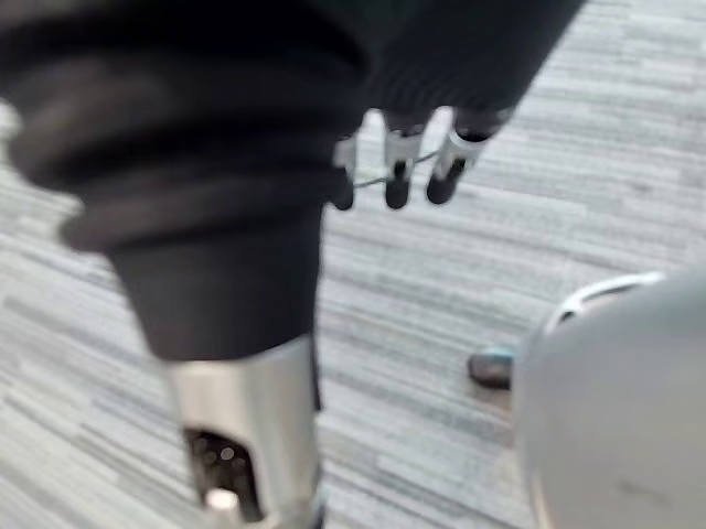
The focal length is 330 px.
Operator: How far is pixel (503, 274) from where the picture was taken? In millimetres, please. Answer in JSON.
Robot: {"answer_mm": 629}
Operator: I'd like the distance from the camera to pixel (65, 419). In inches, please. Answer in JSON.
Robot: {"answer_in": 30.2}
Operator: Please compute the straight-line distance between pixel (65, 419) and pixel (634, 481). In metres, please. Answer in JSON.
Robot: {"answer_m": 1.024}
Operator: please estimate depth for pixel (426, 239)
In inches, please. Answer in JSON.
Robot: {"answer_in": 26.9}
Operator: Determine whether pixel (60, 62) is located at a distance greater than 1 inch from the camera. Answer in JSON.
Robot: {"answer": true}
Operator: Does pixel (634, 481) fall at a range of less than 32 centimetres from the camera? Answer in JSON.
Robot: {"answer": true}
